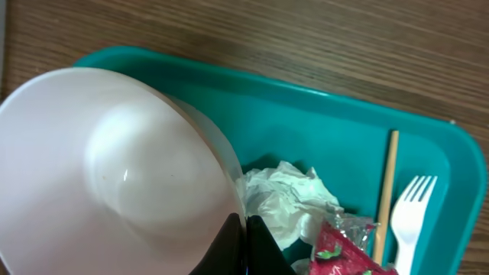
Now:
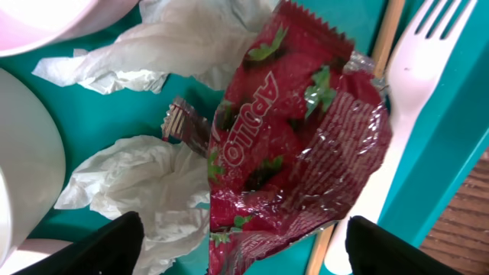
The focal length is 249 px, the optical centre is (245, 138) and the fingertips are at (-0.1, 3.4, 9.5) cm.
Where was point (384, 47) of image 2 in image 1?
[387, 209]
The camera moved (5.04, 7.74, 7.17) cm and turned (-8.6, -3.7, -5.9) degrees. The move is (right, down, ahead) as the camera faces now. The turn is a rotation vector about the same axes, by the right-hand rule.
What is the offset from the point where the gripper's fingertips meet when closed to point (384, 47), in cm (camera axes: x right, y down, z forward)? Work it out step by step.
Same point in image 1: (387, 209)
Lens distortion: small
With the camera's turn undone = (387, 209) rotated by (8.6, 3.7, 5.9) degrees = (397, 187)
Disparity in y = 187 − 47 = 140 px
Pixels from centre = 187 − 138 = 49 px
Depth = (focal length × move down − pixels from centre × move ahead) ÷ disparity = (249 × 7.74 − 49 × 7.17) ÷ 140 = (1927.26 − 351.33) ÷ 140 = 1575.93 ÷ 140 = 11.3 cm
Right of the camera = (x − centre x) × depth ÷ focal length = (384 − 245) × 11.3 ÷ 249 = 6.3 cm
Down from the camera = (y − centre y) × depth ÷ focal length = (47 − 138) × 11.3 ÷ 249 = -4.1 cm
From the fingertips = (right, down, depth) − fingertips = (6.3, -4.1, 11.3) − (-0.1, 3.4, 9.5) = (6.4, -7.5, 1.8) cm
Between the fingers? no
